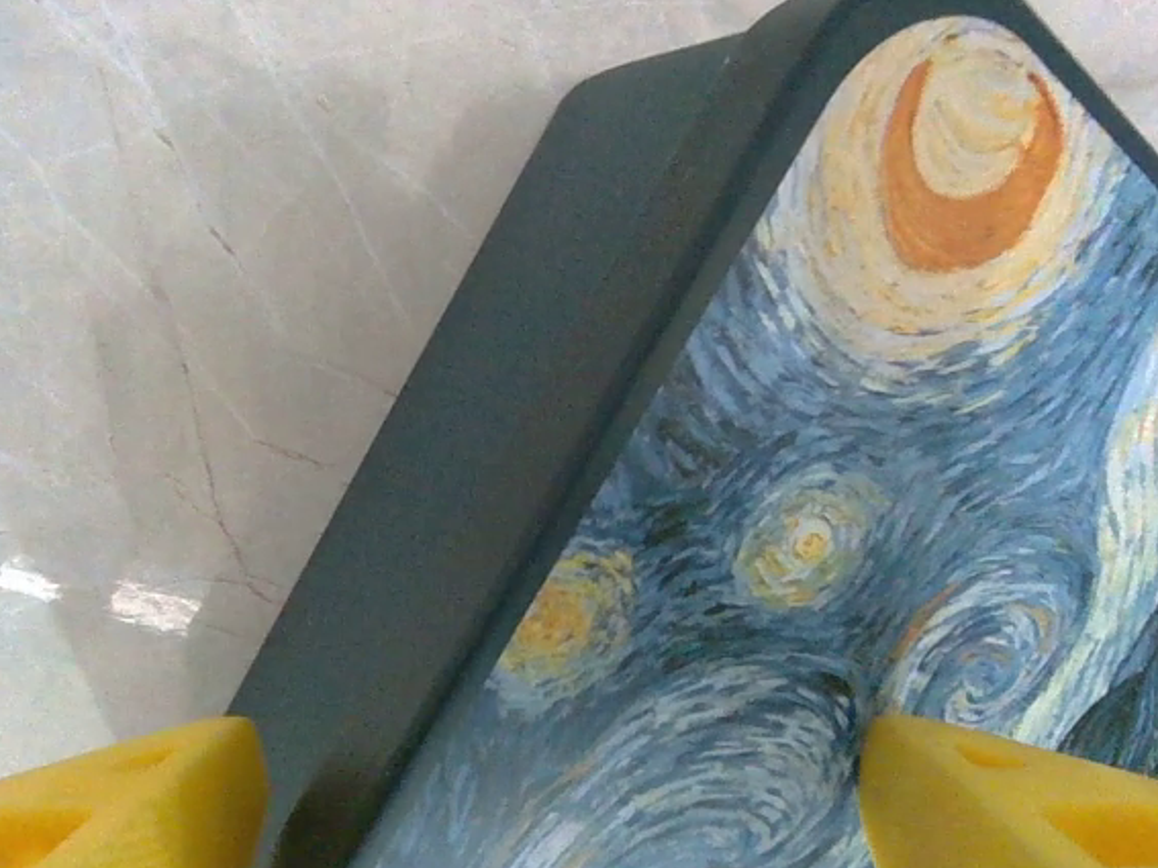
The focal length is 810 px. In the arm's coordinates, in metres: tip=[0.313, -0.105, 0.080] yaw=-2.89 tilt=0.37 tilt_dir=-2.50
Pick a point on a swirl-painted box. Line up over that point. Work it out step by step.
Swirl-painted box: at (803, 423)
Spot straight below the gripper: (561, 759)
Offset right in the picture ≈ 0.021 m
Offset up in the picture ≈ 0.041 m
Picture right, in the arm's axes = (cos(yaw), sin(yaw)) = (cos(-2.89), sin(-2.89)) = (-0.969, -0.249)
Picture up, in the arm's axes = (-sin(yaw), cos(yaw)) = (0.249, -0.969)
Move = offset right * picture right + offset up * picture up = 0.021 * (-0.969, -0.249) + 0.041 * (0.249, -0.969) = (-0.010, -0.045) m
New position = tip + move = (0.313, -0.105) + (-0.010, -0.045) = (0.303, -0.150) m
Length of the move = sqrt((-0.010)^2 + (-0.045)^2) = 0.046 m
Lined up already (within 0.02 m)? 0.046 >= 0.02, so no
